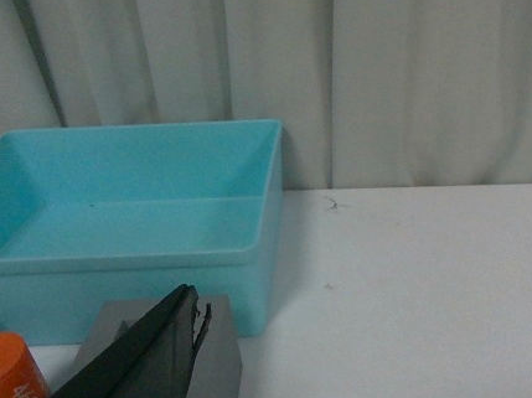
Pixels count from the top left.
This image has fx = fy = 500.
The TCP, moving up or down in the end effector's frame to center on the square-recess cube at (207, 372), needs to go 184 millimetres down.
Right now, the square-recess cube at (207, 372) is 239 millimetres from the gripper tips.
